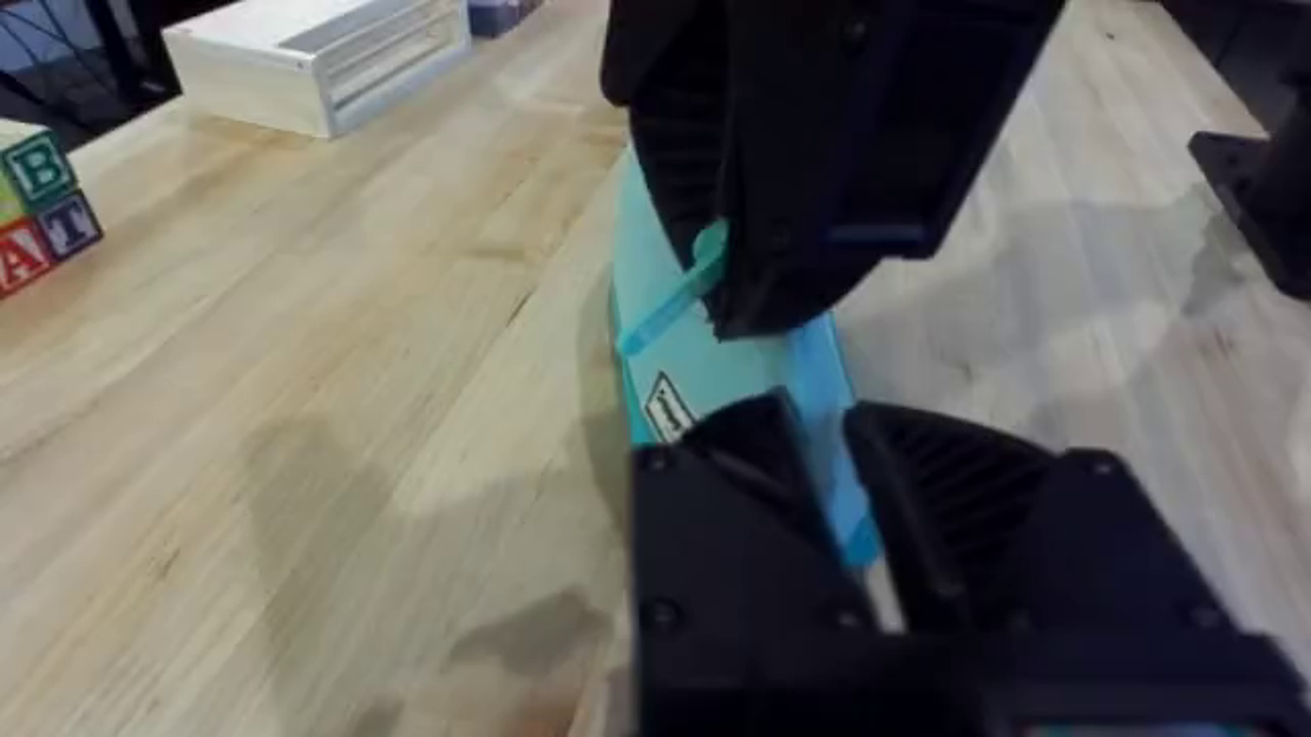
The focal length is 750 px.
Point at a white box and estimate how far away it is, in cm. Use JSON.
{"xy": [293, 64], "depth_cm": 47.9}
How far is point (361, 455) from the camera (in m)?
0.293
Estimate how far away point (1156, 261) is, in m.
0.470
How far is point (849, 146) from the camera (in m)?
0.118
